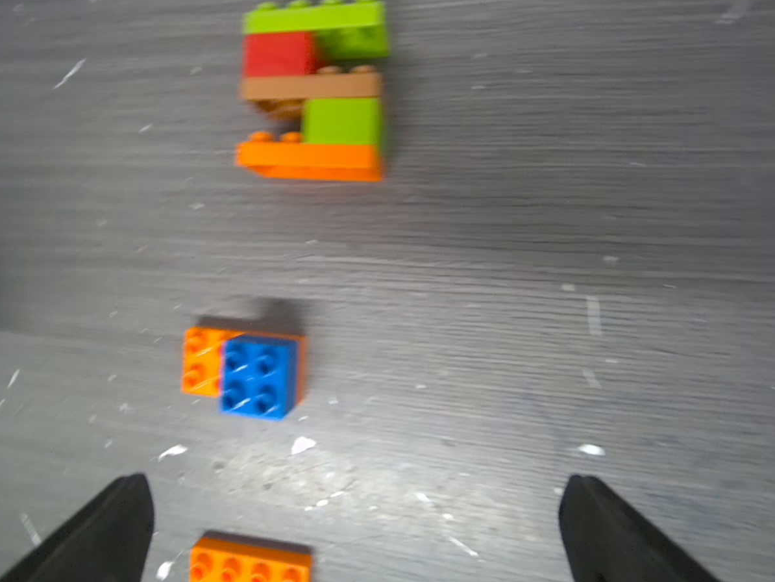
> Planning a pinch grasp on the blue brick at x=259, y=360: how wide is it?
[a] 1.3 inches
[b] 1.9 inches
a
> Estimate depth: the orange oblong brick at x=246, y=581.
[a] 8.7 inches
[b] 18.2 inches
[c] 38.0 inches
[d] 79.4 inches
a
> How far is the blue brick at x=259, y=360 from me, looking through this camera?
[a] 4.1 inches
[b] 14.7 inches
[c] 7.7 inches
c
